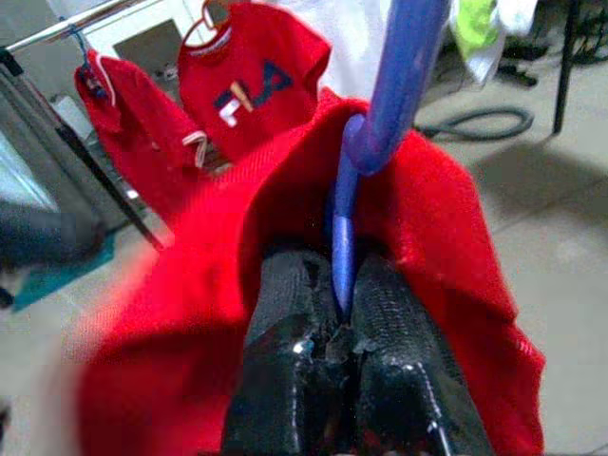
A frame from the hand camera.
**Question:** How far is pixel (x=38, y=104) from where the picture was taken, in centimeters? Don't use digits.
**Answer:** eighty-two centimetres

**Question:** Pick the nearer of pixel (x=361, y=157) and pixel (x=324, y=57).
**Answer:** pixel (x=361, y=157)

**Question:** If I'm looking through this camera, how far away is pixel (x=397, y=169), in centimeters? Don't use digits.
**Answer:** nine centimetres

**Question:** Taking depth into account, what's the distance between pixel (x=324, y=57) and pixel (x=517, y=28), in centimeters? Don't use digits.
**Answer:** thirty-eight centimetres

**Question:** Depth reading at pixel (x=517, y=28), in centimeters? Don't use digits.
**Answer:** fifty-eight centimetres

